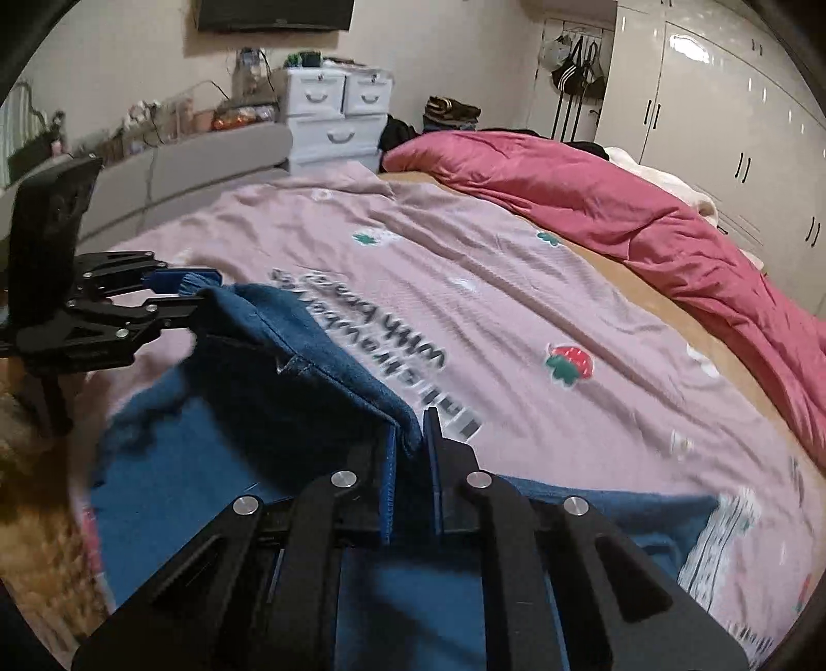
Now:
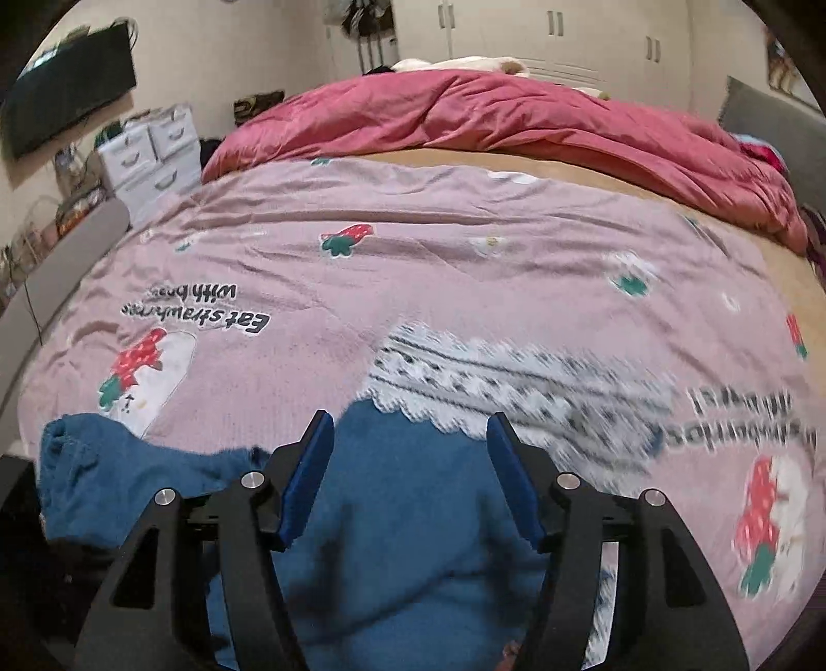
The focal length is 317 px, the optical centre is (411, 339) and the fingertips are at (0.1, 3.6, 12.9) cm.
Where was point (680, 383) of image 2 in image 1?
[726, 613]
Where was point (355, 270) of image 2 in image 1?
[574, 413]
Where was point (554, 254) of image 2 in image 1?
[712, 473]
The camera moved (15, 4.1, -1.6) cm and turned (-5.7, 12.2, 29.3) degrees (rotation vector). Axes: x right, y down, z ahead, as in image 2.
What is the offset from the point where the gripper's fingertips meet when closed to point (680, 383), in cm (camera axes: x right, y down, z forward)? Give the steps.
Match in image 1: (726, 613)
Lens distortion: too large to triangulate
Estimated depth ≈ 17.6 cm
Right of the camera ≈ 20.7 cm
Down from the camera ≈ 3.3 cm
Offset = (right, down, depth) − fingertips = (20.7, 3.3, 17.6) − (0.1, 3.6, 12.9) = (20.6, -0.3, 4.7) cm
Between the fingers? no
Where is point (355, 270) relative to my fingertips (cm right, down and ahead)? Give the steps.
Match in image 1: (574, 413)
Lens distortion: too large to triangulate
Estimated depth ≈ 29.1 cm
Right of the camera ≈ -5.3 cm
Down from the camera ≈ -6.6 cm
Offset = (right, down, depth) − fingertips = (-5.3, -6.6, 29.1) − (0.1, 3.6, 12.9) = (-5.4, -10.2, 16.2) cm
Between the fingers? no
